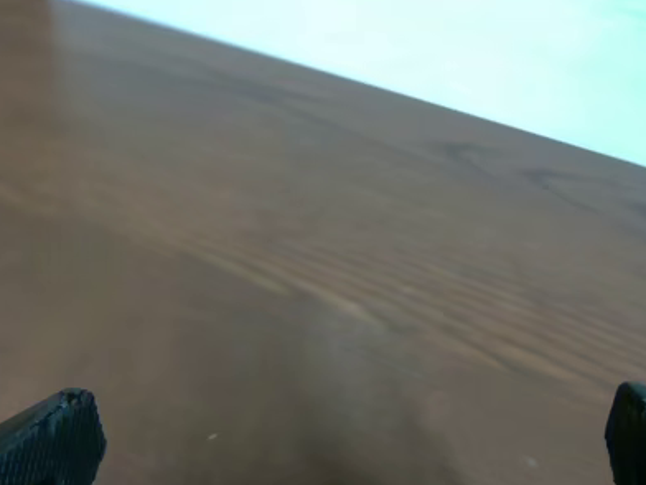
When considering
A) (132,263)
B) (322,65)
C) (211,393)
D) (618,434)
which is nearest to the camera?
(618,434)

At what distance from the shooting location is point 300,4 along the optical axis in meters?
0.563

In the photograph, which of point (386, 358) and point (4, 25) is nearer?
point (386, 358)

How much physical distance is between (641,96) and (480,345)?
0.354 meters

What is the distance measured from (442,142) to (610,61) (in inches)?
7.05

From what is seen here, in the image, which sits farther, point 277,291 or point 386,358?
point 277,291

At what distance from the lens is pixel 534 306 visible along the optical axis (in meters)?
0.361

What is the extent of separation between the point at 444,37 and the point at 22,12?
464 mm

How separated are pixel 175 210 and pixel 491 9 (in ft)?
1.184

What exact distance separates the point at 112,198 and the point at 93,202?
0.013 m

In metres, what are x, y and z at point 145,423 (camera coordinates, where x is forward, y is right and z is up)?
(0.251, -0.081, -0.083)

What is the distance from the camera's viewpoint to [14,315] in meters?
0.284

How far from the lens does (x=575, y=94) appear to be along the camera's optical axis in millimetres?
528

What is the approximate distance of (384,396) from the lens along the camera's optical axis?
0.284 metres

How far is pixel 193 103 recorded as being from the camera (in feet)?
1.636

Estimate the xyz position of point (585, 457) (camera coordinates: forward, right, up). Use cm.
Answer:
(27.5, 13.7, -11.2)

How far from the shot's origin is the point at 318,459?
0.827 ft

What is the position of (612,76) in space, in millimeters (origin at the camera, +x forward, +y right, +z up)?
(509, 285, 163)

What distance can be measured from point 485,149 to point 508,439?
0.328m

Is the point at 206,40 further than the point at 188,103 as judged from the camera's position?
Yes

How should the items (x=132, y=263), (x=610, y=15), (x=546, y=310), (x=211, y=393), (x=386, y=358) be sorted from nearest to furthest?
(x=211, y=393) < (x=386, y=358) < (x=132, y=263) < (x=546, y=310) < (x=610, y=15)

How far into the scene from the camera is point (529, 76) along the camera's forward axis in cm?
53.2

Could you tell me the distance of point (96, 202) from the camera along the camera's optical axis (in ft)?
1.201
